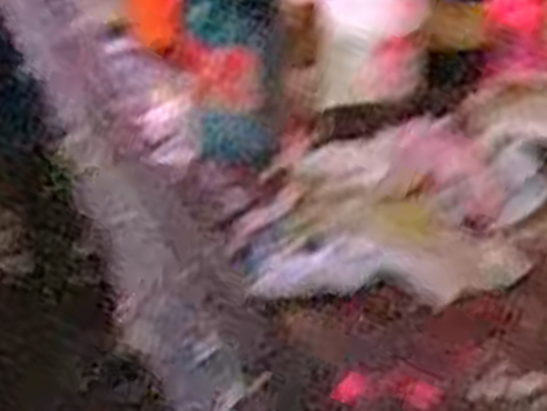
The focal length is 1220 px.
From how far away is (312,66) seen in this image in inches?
47.69

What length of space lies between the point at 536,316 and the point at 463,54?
463 mm

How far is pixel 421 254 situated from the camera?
40.82 inches

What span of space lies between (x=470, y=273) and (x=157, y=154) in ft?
1.256

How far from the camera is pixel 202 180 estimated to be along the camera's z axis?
1.202 m

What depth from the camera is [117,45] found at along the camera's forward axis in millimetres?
1497

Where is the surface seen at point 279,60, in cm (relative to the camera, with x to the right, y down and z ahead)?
(0.7, -14.0, 119.6)

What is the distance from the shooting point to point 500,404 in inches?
34.59

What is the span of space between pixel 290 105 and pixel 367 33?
0.117m

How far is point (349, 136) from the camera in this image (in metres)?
1.191

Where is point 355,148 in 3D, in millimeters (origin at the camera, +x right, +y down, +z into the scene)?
(78, -54, 1161)

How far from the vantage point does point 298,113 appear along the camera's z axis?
1.223 metres

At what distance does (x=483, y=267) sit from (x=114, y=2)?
2.295 ft

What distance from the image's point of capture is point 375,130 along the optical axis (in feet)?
3.910

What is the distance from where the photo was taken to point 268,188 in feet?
3.796

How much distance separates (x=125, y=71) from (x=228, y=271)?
0.531 meters

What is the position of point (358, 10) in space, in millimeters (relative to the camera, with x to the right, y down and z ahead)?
(80, -183, 1159)

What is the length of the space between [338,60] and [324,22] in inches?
1.79
